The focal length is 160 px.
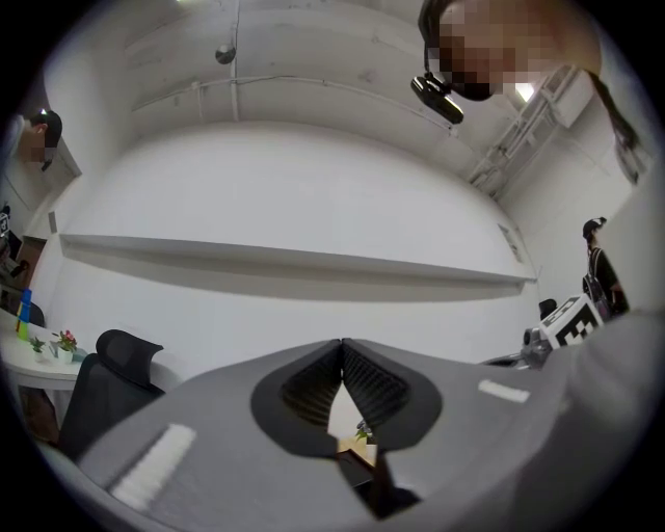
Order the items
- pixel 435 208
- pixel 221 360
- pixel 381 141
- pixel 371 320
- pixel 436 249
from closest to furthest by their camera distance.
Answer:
pixel 221 360 < pixel 371 320 < pixel 436 249 < pixel 435 208 < pixel 381 141

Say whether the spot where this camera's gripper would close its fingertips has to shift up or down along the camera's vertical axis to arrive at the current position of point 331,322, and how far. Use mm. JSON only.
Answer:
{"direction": "down", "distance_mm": 191}

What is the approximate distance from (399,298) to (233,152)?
138.8 centimetres

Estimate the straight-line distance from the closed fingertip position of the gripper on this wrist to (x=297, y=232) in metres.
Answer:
0.567

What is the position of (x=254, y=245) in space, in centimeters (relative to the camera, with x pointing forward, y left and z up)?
(54.7, 30.2, 7.1)

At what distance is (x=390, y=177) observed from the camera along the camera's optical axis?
3.408 ft

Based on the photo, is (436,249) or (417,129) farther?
(417,129)

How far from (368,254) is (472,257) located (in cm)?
80.4

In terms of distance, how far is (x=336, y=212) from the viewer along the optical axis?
0.723 metres

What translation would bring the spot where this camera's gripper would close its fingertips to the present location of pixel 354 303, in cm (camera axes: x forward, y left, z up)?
(58.2, -8.4, -12.5)

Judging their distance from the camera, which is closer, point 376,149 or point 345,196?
point 345,196

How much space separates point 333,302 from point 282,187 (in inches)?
24.57

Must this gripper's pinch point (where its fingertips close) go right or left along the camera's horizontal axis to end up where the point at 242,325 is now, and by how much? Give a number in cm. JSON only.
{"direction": "left", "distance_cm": 37.2}

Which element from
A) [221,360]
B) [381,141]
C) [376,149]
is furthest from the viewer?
[381,141]

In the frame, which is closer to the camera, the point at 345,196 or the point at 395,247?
the point at 395,247

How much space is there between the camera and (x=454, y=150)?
137.4 cm

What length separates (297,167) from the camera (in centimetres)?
84.4

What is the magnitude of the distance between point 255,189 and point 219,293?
51.9 centimetres

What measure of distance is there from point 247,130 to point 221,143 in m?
0.321

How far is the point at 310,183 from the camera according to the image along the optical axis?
2.594 feet

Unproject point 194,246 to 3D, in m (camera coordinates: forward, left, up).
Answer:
(0.528, 0.587, 0.075)

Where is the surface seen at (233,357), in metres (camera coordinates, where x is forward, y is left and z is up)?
(0.483, 0.385, -0.356)

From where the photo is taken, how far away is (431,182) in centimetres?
122.3

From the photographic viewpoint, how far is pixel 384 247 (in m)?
0.688

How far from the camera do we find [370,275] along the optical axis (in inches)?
30.37

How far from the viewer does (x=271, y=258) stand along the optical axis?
626 mm

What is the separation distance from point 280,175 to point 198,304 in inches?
30.13
